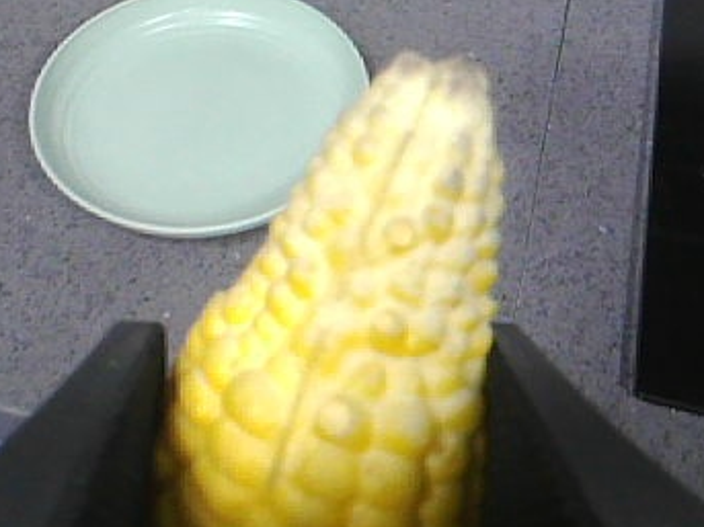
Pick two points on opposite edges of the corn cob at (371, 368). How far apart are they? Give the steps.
Real size: about 3.2 cm
Opposite edges: (182, 353), (480, 378)
Size in the image = sqrt((480 - 182)^2 + (378 - 353)^2) = 299 px
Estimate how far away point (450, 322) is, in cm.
10.5
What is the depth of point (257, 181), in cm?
58.0
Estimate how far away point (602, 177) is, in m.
0.590
